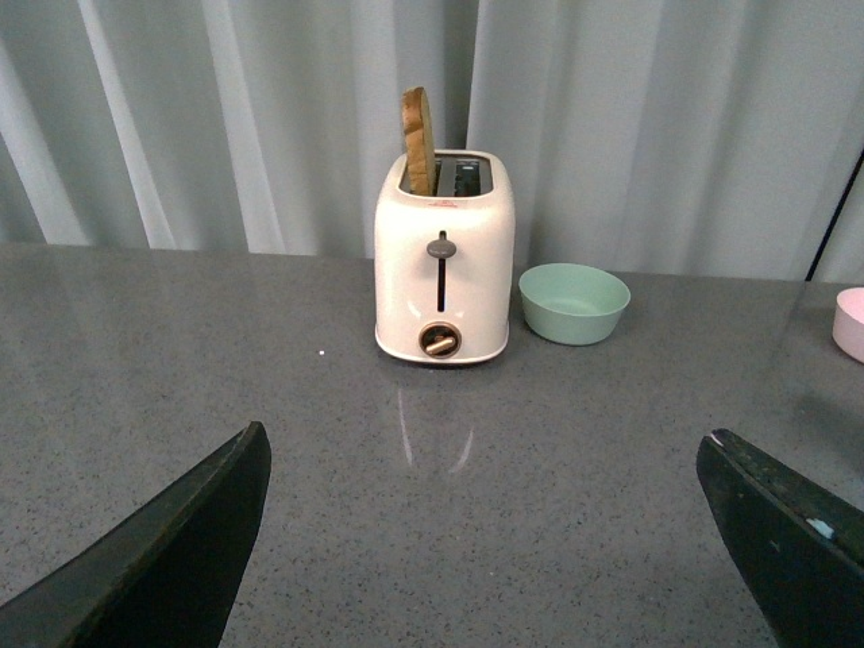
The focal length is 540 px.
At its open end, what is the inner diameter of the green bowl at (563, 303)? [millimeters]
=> 122
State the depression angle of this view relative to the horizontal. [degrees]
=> 30
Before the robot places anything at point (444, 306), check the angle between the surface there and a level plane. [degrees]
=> 89
